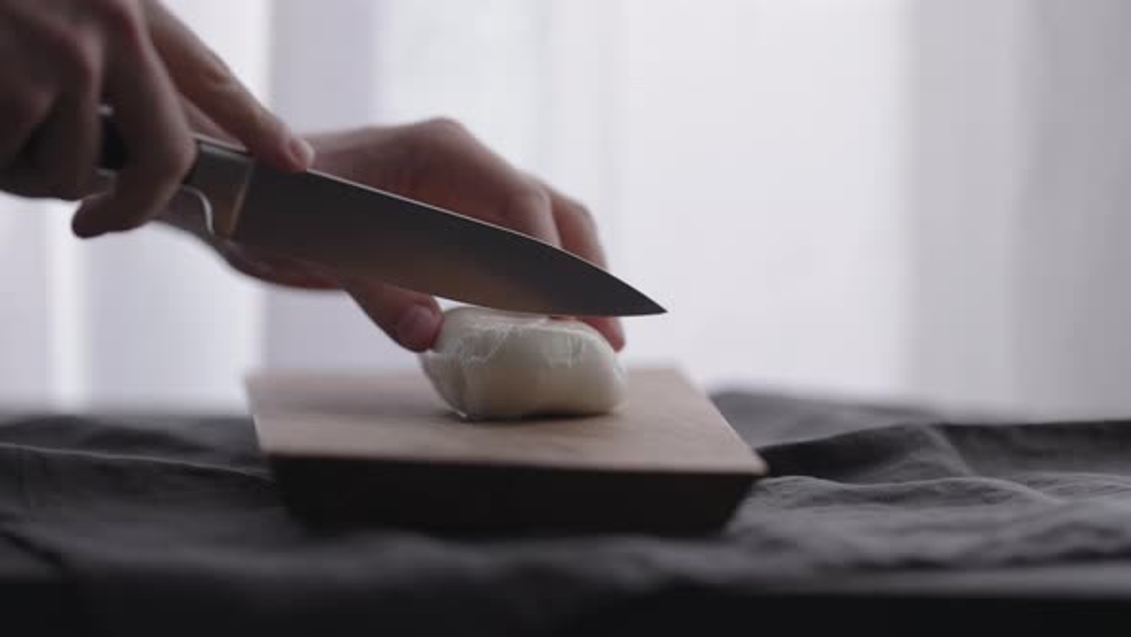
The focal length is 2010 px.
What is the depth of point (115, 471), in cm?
68.4
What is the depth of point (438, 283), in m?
0.73
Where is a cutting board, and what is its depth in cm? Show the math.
Pixel: (497, 461)
Opposite edges: (259, 442), (761, 472)
Apparent span = sqrt((761 - 259)**2 + (472 - 442)**2) = 503 px
Real span ~ 15.3 cm
Depth = focal length * real span / apparent span = 2010 * 15.3 / 503 = 61.1 cm
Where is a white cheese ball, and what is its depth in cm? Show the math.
Pixel: (522, 365)
Opposite edges: (420, 355), (625, 378)
Apparent span = sqrt((625 - 420)**2 + (378 - 355)**2) = 206 px
Real span ~ 7.2 cm
Depth = focal length * real span / apparent span = 2010 * 7.2 / 206 = 70.3 cm
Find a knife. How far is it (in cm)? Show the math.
Pixel: (392, 238)
Opposite edges: (104, 154), (664, 311)
Apparent span = sqrt((664 - 104)**2 + (311 - 154)**2) = 582 px
Real span ~ 20.8 cm
Depth = focal length * real span / apparent span = 2010 * 20.8 / 582 = 71.8 cm
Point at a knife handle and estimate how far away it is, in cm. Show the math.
Pixel: (200, 179)
Opposite edges: (102, 135), (242, 194)
Apparent span = sqrt((242 - 102)**2 + (194 - 135)**2) = 152 px
Real span ~ 5.2 cm
Depth = focal length * real span / apparent span = 2010 * 5.2 / 152 = 68.8 cm
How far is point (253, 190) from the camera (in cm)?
70.3
